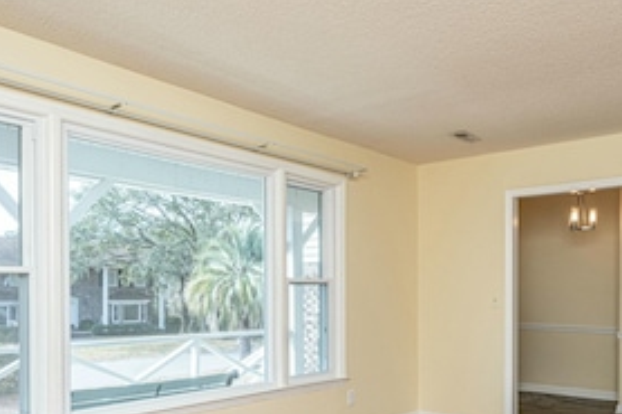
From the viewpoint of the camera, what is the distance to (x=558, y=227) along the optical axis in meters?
7.28

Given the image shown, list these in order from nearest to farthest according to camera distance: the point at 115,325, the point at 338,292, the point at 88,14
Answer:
the point at 88,14 → the point at 115,325 → the point at 338,292

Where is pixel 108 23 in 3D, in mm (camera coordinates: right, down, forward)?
(-944, -825, 3092)

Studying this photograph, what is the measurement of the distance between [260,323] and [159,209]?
3.72ft

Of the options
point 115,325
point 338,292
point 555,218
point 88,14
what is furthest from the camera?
point 555,218

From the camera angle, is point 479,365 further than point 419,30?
Yes

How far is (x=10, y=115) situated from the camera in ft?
10.5

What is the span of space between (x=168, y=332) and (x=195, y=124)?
1.32 meters

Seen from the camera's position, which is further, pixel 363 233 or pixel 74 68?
pixel 363 233

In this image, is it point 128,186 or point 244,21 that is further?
point 128,186

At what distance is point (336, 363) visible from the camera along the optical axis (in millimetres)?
4831

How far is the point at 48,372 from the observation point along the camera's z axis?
310 centimetres

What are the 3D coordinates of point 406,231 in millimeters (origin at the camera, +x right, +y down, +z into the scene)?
(916, 270, 5708)

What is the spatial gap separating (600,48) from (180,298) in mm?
2825

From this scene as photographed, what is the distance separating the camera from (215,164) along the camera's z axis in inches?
164

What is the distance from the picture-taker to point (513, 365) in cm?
508

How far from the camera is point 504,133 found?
4.76 m

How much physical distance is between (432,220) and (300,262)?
5.41 ft

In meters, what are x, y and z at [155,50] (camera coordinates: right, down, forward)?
(-0.80, -0.78, 3.38)

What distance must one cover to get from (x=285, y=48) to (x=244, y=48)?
209 mm

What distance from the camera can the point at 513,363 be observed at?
5084 millimetres

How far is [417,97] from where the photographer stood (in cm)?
398

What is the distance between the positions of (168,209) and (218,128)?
1.99 ft
